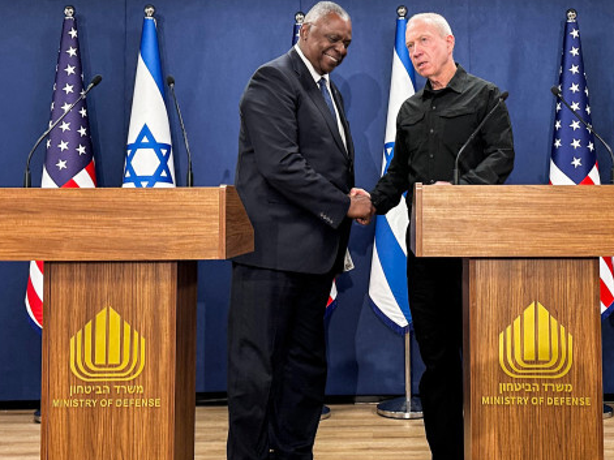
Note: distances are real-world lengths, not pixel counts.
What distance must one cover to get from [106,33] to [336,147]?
2.22 metres

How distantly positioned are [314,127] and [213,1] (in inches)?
79.3

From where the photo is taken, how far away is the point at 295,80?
222 centimetres

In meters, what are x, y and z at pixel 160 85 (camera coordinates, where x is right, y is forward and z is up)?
(-0.82, 3.69, 0.81)

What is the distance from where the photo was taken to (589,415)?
5.76ft

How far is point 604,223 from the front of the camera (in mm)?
1706

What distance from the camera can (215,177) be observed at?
12.6 ft

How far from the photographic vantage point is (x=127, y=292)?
1745 millimetres

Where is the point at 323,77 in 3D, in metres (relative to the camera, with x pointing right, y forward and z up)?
(0.06, 2.39, 0.55)

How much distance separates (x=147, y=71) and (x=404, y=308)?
6.30 feet

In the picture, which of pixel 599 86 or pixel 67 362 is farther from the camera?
pixel 599 86

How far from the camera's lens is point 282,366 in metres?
2.28

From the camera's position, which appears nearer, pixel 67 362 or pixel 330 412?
pixel 67 362

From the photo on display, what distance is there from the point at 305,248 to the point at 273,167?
0.95 ft

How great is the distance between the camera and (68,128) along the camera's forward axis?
3581 millimetres

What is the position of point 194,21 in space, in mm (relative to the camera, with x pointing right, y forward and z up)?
(-658, 3874, 1225)

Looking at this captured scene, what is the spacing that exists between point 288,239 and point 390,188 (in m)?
0.64

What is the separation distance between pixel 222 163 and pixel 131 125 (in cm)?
55

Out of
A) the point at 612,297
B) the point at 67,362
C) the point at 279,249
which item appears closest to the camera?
the point at 67,362

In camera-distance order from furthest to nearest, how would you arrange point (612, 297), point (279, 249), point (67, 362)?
1. point (612, 297)
2. point (279, 249)
3. point (67, 362)

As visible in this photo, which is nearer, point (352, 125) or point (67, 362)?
point (67, 362)

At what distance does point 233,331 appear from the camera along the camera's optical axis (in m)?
2.15

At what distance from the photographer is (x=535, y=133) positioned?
380 cm
